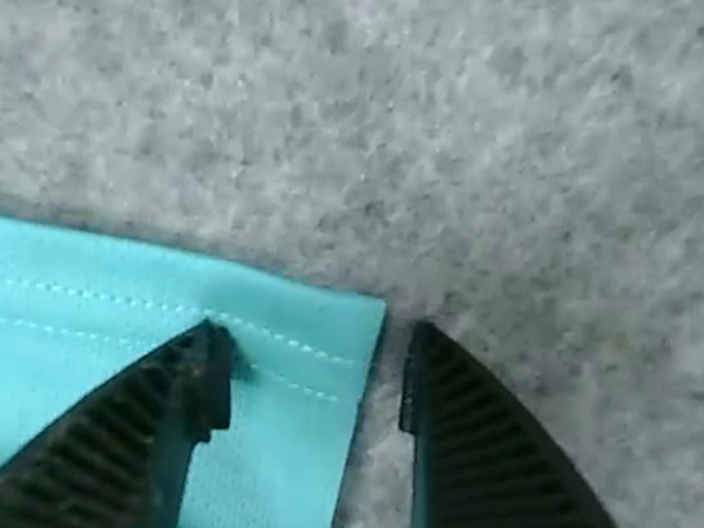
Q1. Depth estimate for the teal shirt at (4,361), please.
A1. 12.1 cm.

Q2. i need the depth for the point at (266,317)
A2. 12.1 cm.

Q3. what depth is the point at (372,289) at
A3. 12.1 cm.

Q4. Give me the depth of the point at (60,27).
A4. 10.2 cm.

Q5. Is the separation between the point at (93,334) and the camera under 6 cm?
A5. No.

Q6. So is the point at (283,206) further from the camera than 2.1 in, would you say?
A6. Yes.

